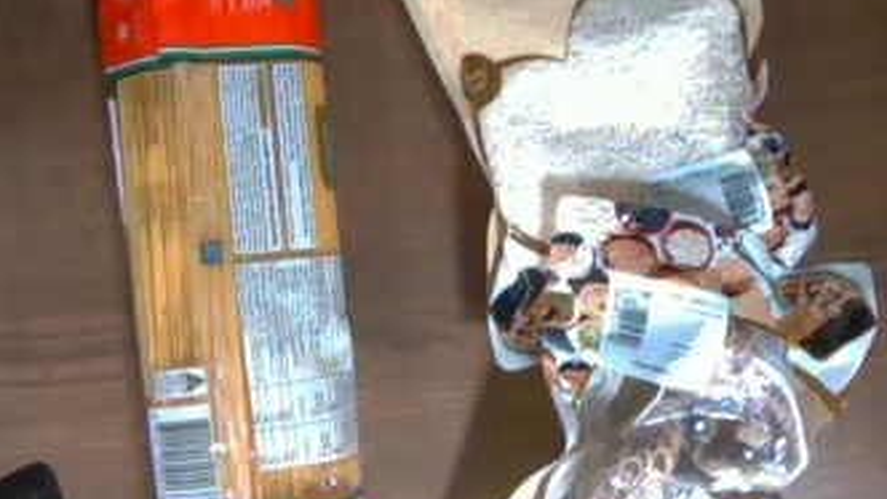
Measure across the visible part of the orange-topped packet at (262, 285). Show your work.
True size ≈ 8.0 cm
Endpoints: (134, 296), (339, 279)
Apparent size = √((339 − 134)² + (296 − 279)²) = 206 px
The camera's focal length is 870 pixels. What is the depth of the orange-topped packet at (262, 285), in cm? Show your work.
Distance from the camera = focal length × true size ÷ apparent size = 870 × 8.0 ÷ 206 = 33.8 cm
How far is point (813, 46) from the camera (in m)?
0.406
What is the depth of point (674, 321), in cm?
34.1
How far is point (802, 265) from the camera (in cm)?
39.7
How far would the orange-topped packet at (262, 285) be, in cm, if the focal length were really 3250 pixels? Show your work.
Distance from the camera = focal length × true size ÷ apparent size = 3250 × 8.0 ÷ 206 = 126.2 cm
